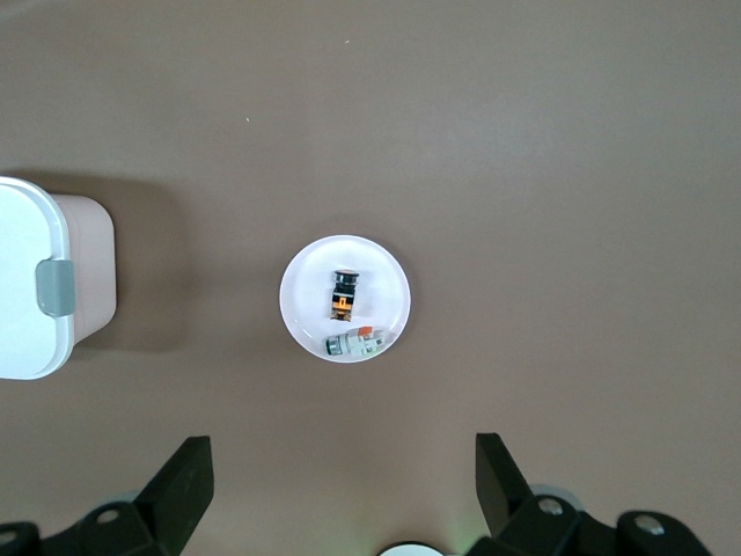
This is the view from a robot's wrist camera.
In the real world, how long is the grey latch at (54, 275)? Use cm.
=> 6.3 cm.
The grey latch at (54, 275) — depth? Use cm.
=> 49.8 cm.
